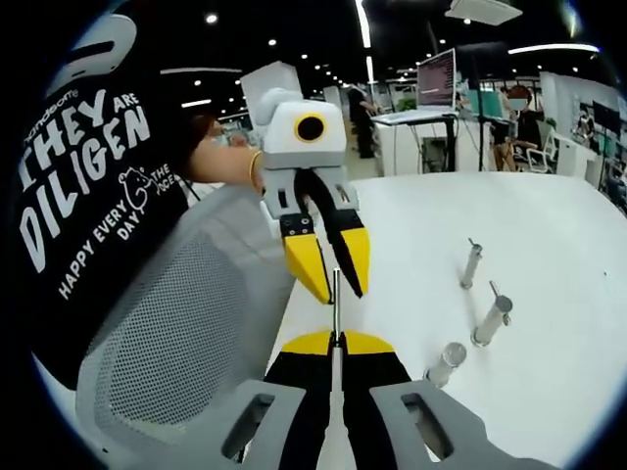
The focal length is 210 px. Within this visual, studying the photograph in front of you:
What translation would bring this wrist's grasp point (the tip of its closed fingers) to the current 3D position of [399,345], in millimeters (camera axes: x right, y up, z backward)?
(71, -46, -58)

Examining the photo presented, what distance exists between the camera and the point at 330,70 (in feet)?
12.882

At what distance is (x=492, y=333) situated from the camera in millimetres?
133

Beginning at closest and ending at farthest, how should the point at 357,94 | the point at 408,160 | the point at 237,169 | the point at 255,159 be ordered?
the point at 255,159
the point at 237,169
the point at 408,160
the point at 357,94

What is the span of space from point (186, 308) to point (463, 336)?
310 millimetres

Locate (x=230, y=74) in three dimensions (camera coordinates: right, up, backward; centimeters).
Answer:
(-209.3, 361.3, -311.9)

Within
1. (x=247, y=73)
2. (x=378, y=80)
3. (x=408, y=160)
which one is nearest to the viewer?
(x=408, y=160)

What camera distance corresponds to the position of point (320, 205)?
183 mm

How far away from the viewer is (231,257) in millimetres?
282

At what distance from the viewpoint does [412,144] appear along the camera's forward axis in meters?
1.708

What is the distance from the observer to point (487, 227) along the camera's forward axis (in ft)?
0.952

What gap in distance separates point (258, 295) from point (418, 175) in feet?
1.659

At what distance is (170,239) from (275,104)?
0.646 feet

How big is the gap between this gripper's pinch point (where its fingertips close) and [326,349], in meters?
0.039

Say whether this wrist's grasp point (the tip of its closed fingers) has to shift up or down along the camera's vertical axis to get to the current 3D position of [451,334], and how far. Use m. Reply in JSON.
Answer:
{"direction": "down", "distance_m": 0.039}

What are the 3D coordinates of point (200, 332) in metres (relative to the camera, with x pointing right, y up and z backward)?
(-0.151, -0.112, -0.198)

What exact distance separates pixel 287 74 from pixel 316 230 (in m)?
4.490

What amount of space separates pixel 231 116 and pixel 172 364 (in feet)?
17.986

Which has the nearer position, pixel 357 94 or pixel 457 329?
pixel 457 329

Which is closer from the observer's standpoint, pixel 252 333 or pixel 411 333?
pixel 411 333

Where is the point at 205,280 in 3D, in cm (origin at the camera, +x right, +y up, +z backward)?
(-15.4, -5.2, -23.0)

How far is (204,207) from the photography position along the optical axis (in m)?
0.259

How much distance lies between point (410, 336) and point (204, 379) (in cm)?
24.2

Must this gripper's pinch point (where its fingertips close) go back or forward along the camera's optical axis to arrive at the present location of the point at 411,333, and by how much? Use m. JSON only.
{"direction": "forward", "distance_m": 0.065}

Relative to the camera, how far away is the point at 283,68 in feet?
10.120

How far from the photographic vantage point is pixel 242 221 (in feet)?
1.026

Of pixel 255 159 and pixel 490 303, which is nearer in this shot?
pixel 490 303
